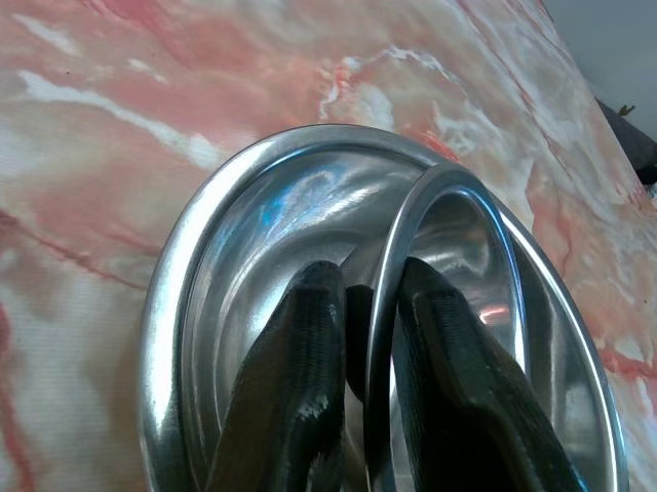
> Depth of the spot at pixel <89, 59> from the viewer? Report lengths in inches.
It's 6.6 in away.
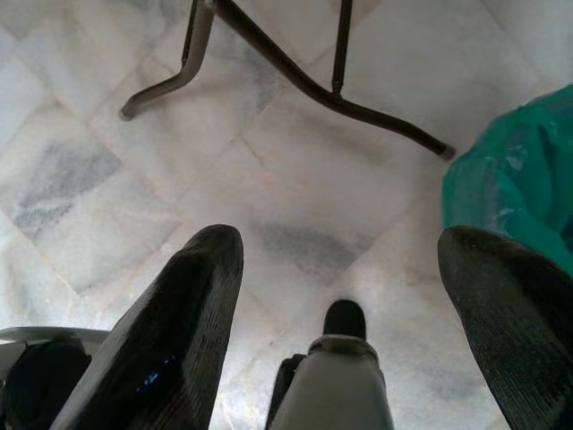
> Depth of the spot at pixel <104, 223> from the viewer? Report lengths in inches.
It's 28.5 in away.
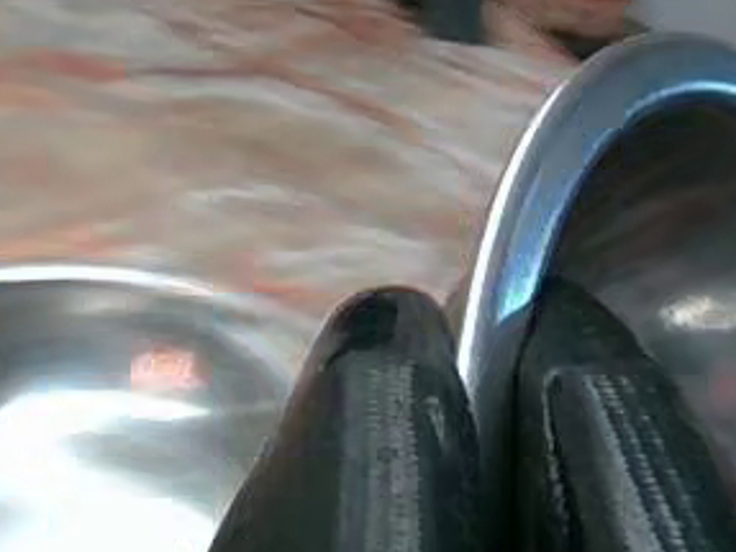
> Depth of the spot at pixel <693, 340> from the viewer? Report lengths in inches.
It's 6.6 in away.
